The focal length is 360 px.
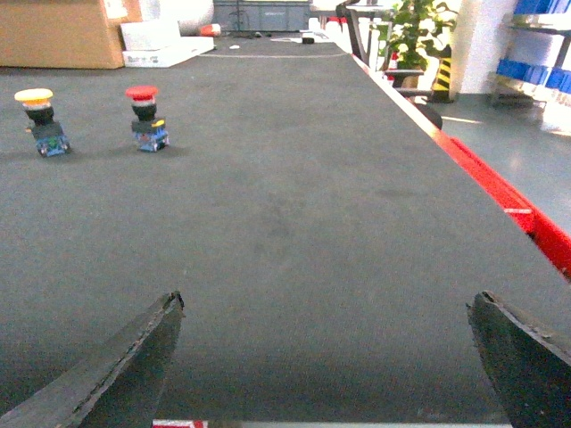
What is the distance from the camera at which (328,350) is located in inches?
8.97

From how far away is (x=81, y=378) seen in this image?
0.223 feet

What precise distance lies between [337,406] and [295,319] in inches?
2.35

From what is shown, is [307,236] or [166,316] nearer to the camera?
[166,316]

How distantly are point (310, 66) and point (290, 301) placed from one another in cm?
110.9

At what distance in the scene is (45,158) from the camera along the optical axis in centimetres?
46.5

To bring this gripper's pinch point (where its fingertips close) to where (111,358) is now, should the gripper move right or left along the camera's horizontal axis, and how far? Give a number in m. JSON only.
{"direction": "left", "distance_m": 0.046}

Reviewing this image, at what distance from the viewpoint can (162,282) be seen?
269mm

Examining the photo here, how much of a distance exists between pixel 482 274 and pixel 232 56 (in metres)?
1.382

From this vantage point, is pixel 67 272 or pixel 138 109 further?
pixel 138 109

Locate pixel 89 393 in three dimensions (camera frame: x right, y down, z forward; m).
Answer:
(-0.036, 0.031, 0.065)

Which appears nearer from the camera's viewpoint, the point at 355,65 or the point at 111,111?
the point at 111,111

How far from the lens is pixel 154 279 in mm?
272

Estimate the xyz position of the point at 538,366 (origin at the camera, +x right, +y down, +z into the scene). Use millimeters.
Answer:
(53, 31, 76)

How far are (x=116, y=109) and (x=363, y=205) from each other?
56.2 centimetres

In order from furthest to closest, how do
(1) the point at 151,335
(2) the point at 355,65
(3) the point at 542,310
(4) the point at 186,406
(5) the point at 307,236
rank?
(2) the point at 355,65, (5) the point at 307,236, (3) the point at 542,310, (4) the point at 186,406, (1) the point at 151,335

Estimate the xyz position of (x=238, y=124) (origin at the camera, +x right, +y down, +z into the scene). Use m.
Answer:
(-0.089, -0.166, 0.612)

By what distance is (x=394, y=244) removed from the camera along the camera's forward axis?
30.9 centimetres

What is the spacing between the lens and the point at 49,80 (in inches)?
37.50

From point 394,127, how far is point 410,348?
467 millimetres

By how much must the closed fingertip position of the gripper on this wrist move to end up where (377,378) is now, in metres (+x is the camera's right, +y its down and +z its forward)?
(0.044, 0.073, 0.117)

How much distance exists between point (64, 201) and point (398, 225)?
1.107 ft

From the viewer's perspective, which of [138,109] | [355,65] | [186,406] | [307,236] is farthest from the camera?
[355,65]

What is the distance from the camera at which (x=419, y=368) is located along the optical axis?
8.68 inches

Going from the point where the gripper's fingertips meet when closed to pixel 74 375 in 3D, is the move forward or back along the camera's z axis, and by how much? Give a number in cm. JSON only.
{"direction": "back", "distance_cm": 3.2}

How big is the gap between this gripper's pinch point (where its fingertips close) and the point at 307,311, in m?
0.152

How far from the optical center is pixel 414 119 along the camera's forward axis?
659 mm
